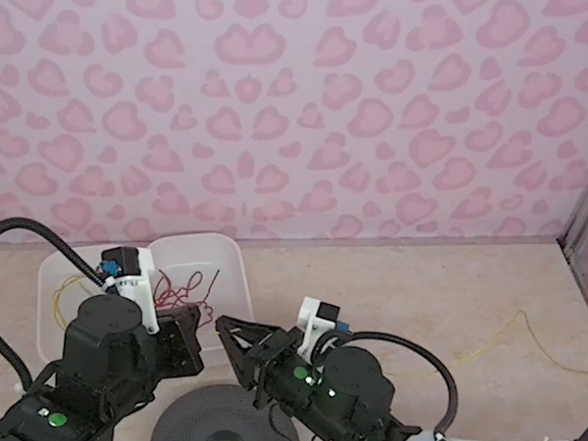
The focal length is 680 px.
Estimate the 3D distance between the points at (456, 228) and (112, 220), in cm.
62.7
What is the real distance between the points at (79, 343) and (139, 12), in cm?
57.5
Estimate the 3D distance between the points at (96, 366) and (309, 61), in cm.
64.0
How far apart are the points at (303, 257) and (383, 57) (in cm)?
36.1
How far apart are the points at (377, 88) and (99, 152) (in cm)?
45.1
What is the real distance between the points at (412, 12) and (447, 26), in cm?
5.8
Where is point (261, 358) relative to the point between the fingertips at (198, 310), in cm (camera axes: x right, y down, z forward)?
6.8, 5.1, -5.7
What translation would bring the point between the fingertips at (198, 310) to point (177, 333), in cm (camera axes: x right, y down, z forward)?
-1.9, 2.2, -10.6
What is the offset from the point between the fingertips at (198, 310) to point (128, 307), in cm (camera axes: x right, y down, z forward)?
-5.9, -0.4, -18.1
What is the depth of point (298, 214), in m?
1.22
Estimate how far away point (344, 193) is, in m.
1.19
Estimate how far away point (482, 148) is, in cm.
111.7
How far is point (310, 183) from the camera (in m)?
1.17
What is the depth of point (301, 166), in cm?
114.1
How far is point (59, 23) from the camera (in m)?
0.95
